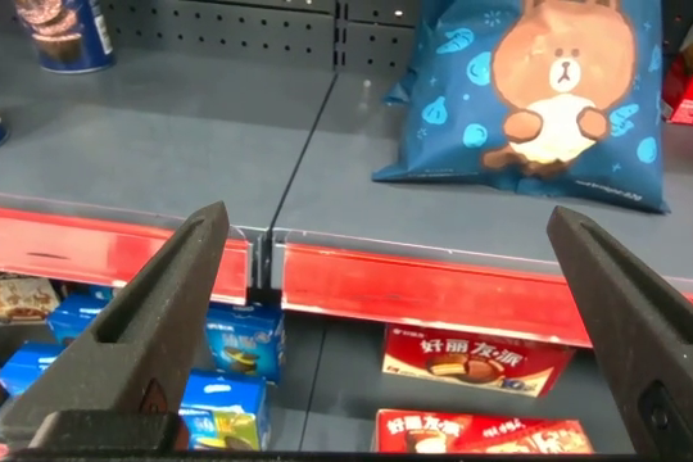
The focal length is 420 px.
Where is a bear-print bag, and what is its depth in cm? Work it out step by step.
Pixel: (533, 116)
Opposite edges: (408, 105), (658, 105)
Span in the image = 658 - 408 = 250 px
Real span: about 16.5 cm
Depth = focal length * real span / span in the image = 420 * 16.5 / 250 = 27.7 cm
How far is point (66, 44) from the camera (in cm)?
41.1
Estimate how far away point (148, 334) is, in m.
0.077
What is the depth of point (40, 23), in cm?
39.6
